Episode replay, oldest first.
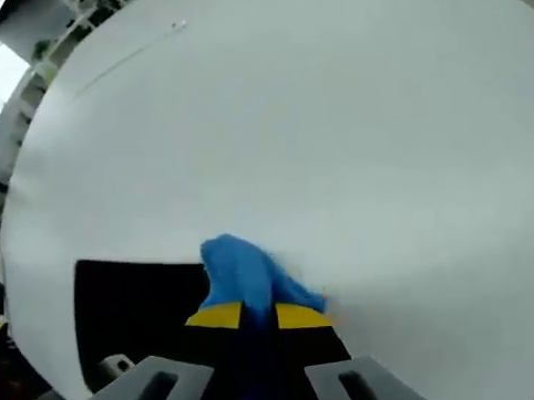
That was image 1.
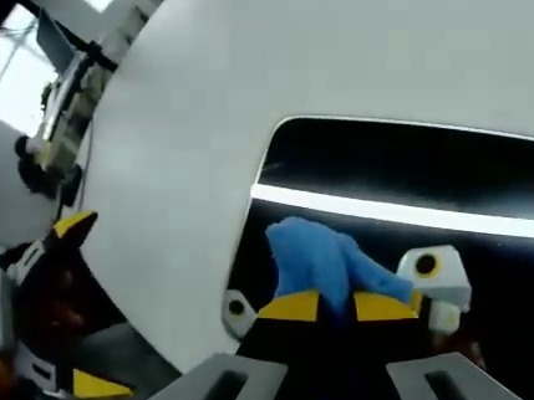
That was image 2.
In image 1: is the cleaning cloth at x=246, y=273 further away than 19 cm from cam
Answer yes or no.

no

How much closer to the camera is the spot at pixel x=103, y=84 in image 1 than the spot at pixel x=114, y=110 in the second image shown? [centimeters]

14.5 cm

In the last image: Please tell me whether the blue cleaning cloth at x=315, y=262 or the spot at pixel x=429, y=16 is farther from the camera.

the spot at pixel x=429, y=16

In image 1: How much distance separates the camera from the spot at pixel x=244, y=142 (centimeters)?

around 17.7 cm

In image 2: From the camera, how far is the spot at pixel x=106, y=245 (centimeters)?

around 31.6 cm

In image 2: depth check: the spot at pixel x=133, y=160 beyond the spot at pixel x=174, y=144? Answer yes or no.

yes

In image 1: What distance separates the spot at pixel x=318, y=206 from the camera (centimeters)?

around 14.7 cm

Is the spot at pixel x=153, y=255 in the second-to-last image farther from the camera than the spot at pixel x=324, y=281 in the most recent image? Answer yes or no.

yes

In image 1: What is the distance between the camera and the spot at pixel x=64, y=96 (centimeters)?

around 38.2 cm

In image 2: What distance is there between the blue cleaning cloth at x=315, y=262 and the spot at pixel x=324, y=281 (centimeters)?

around 0.9 cm

